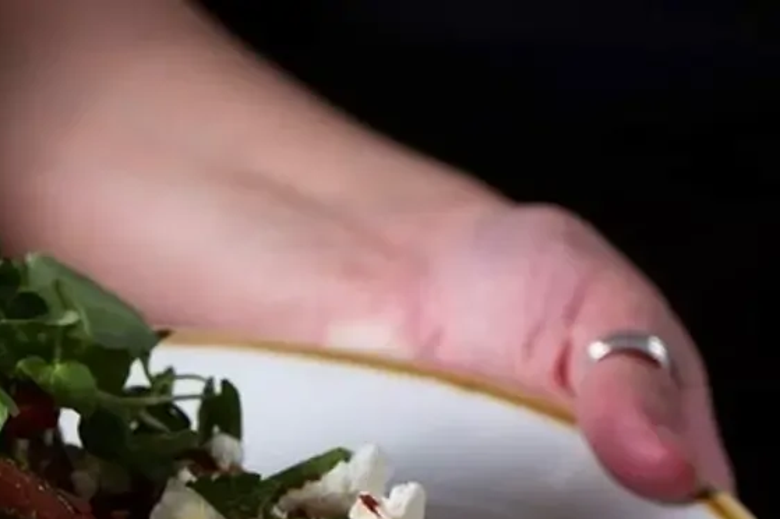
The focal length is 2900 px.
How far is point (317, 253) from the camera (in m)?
0.878
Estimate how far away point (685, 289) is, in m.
1.009
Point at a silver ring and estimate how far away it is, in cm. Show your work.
Pixel: (634, 348)
Edges: (590, 343), (670, 353)
Span in the image = sqrt((670 - 590)^2 + (353 - 343)^2) = 81 px
Real span ≈ 2.0 cm
Distance from the camera = focal length * real span / span in the image = 2900 * 2.0 / 81 = 71.6 cm
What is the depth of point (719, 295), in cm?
101.2
